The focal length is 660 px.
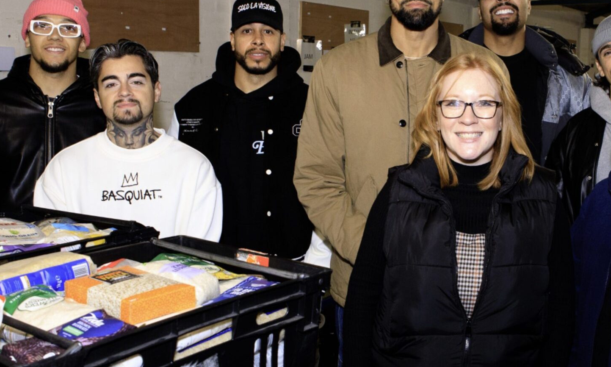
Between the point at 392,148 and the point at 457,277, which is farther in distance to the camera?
the point at 392,148

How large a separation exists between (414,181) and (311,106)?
724 mm

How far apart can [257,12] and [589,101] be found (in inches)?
60.0

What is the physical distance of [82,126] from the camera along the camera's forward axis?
10.3 feet

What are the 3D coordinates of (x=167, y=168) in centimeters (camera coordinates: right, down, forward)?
(-48, -5, 240)

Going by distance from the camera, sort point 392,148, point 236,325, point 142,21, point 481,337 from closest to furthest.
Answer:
point 236,325 → point 481,337 → point 392,148 → point 142,21

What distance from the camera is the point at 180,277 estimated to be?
4.75ft

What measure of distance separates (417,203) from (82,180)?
50.0 inches

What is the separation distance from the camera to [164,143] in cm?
244

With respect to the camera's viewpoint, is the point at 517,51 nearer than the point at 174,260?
No

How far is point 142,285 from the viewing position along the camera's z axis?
1.37 metres

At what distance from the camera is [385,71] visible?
2278mm

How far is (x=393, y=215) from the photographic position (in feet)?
5.73

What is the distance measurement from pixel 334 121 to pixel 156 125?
3930 millimetres

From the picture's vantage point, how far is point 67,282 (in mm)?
1444

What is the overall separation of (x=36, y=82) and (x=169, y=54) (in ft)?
10.5

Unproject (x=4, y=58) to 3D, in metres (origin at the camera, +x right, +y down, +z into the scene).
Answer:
(-2.14, -0.89, 5.08)

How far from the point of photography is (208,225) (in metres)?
2.41

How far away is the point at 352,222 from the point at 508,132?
645 mm

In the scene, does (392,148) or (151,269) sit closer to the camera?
(151,269)

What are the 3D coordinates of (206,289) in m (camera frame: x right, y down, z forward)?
(-0.20, 0.22, 1.40)

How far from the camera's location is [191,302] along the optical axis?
4.44 ft

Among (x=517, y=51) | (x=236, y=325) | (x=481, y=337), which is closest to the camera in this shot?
(x=236, y=325)
